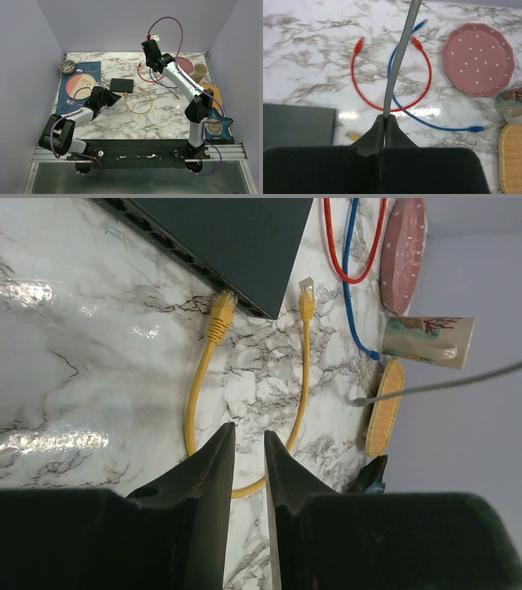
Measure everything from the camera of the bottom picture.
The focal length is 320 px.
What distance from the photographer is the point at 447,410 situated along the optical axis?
0.704m

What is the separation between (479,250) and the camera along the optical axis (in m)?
0.708

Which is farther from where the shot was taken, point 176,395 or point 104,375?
point 176,395

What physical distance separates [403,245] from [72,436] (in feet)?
1.957

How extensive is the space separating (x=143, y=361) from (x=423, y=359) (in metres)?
0.516

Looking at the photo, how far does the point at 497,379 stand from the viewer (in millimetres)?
662

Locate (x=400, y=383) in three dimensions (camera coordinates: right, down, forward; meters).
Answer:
(0.309, -0.033, 0.714)

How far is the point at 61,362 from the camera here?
0.145 meters

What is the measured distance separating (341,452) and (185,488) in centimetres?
48.5

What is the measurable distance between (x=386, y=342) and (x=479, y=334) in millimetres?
261

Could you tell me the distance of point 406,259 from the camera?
0.576m

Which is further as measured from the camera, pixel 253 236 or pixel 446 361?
pixel 446 361

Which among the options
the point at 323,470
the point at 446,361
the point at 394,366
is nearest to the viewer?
the point at 323,470

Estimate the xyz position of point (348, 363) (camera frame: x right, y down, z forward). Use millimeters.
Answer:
(125, -50, 467)

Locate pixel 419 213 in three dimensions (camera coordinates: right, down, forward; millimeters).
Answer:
(270, -316, 544)

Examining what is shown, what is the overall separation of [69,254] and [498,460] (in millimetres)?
787

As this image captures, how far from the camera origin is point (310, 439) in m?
0.413

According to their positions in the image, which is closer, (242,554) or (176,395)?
(176,395)

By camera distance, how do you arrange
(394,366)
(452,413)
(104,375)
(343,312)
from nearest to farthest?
(104,375)
(343,312)
(394,366)
(452,413)

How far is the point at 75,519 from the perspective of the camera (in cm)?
3.2

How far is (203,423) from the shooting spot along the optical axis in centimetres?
23.4

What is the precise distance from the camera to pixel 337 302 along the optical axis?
388 millimetres

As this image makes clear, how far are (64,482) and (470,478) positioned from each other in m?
0.755
